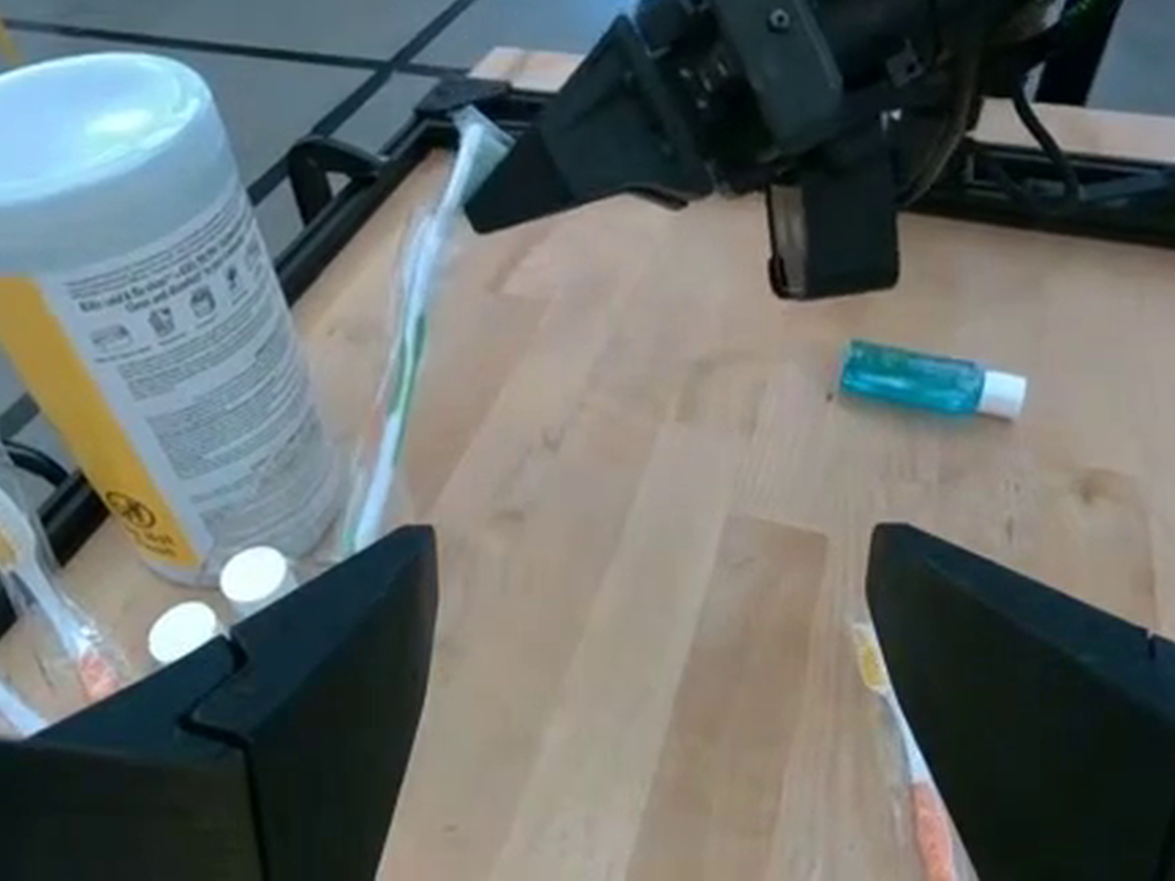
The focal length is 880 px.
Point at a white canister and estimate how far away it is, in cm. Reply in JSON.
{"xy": [61, 172], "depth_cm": 27.3}
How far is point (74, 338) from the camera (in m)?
0.300
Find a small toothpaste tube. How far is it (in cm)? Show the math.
Pixel: (931, 382)
Endpoints: (843, 365), (1025, 400)
Span in pixels = √((1025 - 843)² + (400 - 365)²) = 185 px
Actual span ≈ 9.1 cm
Distance from the camera = focal length × actual span / span in pixels = 880 × 9.1 / 185 = 43.3 cm
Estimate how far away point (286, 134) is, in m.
2.476
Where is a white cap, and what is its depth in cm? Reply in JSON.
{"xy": [254, 572], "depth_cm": 30.2}
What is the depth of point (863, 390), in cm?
46.4
